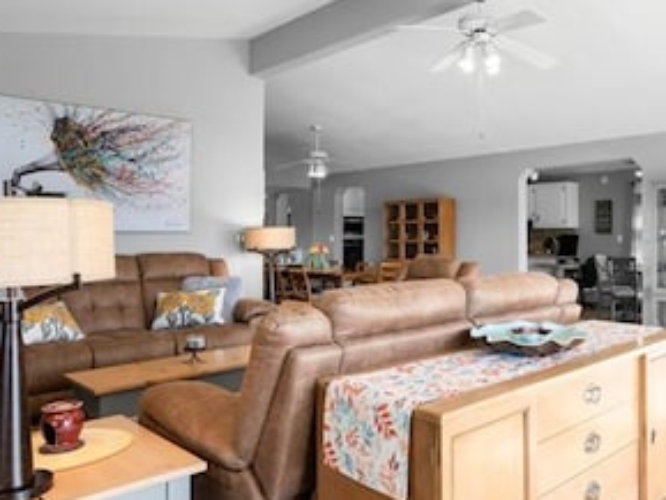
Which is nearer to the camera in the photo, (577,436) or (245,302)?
(577,436)

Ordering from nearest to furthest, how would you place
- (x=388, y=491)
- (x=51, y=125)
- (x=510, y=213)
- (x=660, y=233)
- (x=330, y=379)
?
1. (x=388, y=491)
2. (x=330, y=379)
3. (x=51, y=125)
4. (x=660, y=233)
5. (x=510, y=213)

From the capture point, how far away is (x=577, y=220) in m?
9.25

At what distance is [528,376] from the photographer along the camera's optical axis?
1.77 m

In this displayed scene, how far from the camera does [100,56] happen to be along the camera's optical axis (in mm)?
5345

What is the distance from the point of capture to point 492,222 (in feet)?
26.3

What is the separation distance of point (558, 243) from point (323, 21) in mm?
6245

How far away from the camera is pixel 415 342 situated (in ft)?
7.03

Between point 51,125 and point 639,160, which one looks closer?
point 51,125

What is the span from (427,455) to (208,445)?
849 millimetres

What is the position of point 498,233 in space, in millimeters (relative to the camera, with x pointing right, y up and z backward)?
(2143, 207, -7945)

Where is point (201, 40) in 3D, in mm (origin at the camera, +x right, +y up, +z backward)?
(-1051, 1783, -5715)

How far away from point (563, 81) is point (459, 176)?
301 centimetres

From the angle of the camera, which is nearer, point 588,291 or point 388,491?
point 388,491

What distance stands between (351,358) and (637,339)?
109 cm

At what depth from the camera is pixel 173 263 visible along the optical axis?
17.8ft

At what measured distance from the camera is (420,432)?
1491 mm

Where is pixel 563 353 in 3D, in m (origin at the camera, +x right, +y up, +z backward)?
(0.77, -0.35, -2.04)

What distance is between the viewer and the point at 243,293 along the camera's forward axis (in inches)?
237

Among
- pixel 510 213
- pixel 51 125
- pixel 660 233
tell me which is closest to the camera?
pixel 51 125

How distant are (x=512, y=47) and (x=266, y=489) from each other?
2.64 m

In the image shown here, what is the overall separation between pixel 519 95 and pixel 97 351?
14.0 feet

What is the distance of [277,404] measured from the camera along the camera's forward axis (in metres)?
1.88
